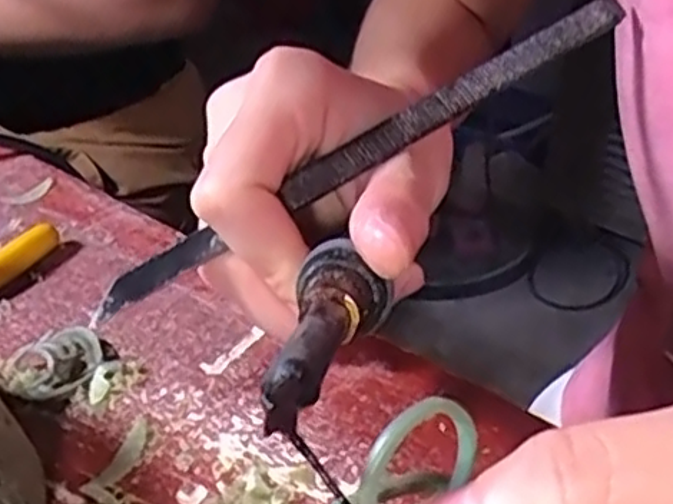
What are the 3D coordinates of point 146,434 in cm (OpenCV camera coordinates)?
(-4.7, 4.5, 20.1)

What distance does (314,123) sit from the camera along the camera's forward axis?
0.204 meters

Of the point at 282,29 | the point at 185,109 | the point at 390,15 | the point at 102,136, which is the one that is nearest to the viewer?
the point at 390,15

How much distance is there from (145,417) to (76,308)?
0.183ft

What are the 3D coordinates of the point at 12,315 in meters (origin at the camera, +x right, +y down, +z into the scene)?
(-0.097, 0.019, 0.245)

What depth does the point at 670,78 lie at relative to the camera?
0.744 ft

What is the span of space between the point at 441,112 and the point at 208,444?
10.6 centimetres

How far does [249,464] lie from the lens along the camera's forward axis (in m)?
0.194

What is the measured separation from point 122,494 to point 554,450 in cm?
11.5

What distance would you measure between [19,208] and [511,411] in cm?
19.3

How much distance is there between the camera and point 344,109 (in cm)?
21.0

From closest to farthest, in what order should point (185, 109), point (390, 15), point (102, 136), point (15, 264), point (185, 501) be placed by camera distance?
point (185, 501) → point (15, 264) → point (390, 15) → point (102, 136) → point (185, 109)

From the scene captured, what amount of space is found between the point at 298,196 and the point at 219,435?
6.3cm

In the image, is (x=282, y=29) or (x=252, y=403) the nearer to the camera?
(x=252, y=403)

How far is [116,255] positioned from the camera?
269mm

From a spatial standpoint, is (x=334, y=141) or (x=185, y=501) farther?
(x=334, y=141)

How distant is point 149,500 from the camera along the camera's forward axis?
0.186 m

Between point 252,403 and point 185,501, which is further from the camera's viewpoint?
point 252,403

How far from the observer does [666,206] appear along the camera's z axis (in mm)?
249

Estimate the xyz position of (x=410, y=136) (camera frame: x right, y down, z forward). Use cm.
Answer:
(2.0, -3.1, 21.5)

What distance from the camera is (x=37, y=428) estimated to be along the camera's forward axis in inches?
8.22

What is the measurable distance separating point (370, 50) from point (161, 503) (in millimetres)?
241

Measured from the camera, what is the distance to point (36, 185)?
0.306 m
